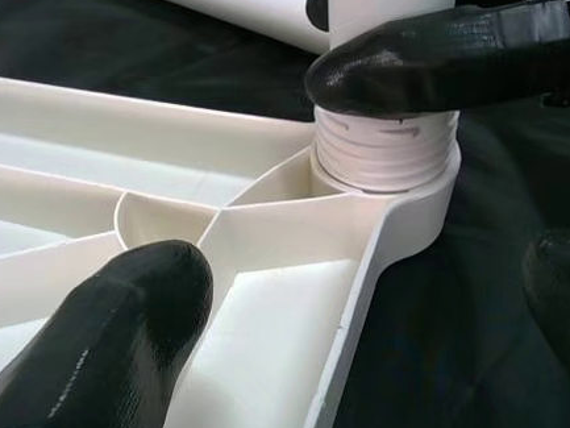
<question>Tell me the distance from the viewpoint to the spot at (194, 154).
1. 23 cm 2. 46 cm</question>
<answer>1.</answer>
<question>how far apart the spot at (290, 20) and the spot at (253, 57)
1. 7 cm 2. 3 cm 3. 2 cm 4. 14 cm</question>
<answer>2.</answer>
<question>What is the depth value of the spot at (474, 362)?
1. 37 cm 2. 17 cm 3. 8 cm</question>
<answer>2.</answer>
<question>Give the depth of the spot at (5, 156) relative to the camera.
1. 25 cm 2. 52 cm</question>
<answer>1.</answer>
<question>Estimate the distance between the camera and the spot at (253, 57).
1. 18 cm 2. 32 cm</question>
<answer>2.</answer>
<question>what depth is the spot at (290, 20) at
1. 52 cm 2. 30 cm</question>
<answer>2.</answer>
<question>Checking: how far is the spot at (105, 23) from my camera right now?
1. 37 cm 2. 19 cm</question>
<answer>1.</answer>
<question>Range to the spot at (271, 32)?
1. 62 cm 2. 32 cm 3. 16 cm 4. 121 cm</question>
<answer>2.</answer>
